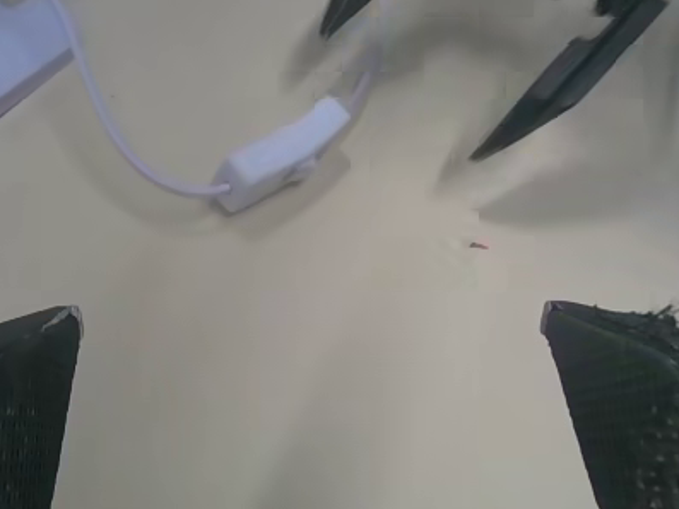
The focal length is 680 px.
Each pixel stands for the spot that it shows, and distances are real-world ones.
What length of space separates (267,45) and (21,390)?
26.8cm

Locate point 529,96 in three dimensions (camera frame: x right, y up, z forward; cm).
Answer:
(7.0, 5.9, 26.3)

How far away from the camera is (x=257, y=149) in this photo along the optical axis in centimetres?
25.5

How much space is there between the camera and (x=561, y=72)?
10.11 inches

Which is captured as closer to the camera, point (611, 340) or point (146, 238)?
point (611, 340)

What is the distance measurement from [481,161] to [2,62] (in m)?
0.211

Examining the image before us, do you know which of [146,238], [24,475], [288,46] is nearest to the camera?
[24,475]

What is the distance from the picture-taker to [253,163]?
0.252 m

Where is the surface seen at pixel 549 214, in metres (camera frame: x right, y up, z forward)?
(0.089, 0.017, 0.302)

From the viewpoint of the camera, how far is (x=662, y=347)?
80 mm

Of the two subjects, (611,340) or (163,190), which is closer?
(611,340)

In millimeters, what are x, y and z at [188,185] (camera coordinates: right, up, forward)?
(-60, 28, 264)

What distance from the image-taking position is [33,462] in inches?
3.04

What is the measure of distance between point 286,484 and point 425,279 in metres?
0.099

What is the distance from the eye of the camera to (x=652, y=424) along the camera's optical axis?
79 mm

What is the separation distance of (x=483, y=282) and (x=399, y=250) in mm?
35

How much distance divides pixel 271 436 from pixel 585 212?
6.91 inches

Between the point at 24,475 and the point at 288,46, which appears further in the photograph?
the point at 288,46

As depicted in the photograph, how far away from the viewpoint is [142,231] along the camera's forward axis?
24.8 centimetres

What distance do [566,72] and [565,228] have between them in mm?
72

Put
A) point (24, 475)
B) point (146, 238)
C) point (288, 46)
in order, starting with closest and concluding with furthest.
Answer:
1. point (24, 475)
2. point (146, 238)
3. point (288, 46)

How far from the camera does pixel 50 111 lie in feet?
0.890

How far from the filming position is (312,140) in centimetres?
26.7
